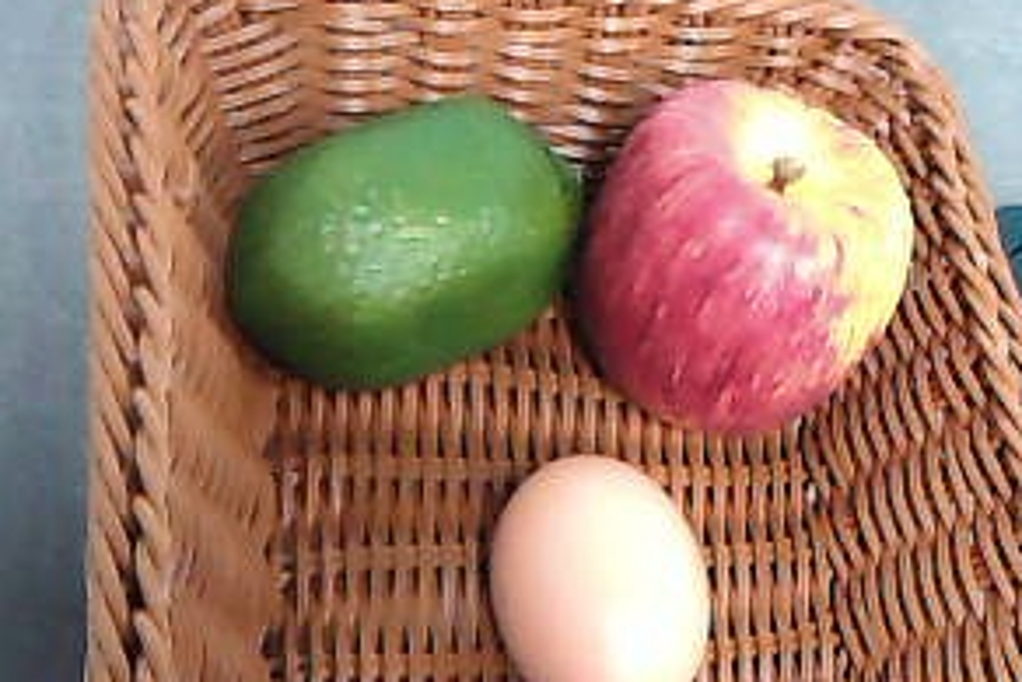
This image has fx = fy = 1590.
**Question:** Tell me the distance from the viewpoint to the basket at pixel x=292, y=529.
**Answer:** 13.3 inches.

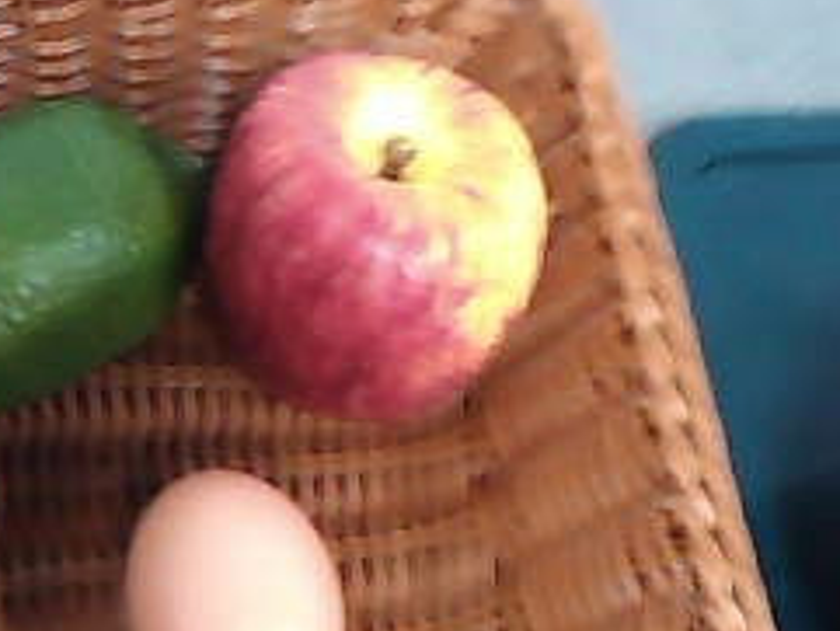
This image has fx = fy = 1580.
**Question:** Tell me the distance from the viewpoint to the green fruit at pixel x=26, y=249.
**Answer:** 12.1 inches.

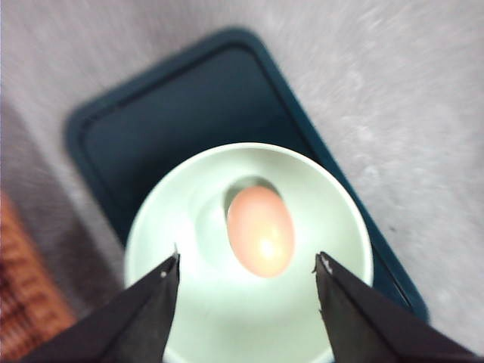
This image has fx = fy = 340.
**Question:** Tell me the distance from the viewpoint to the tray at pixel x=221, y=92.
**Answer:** 10.3 inches.

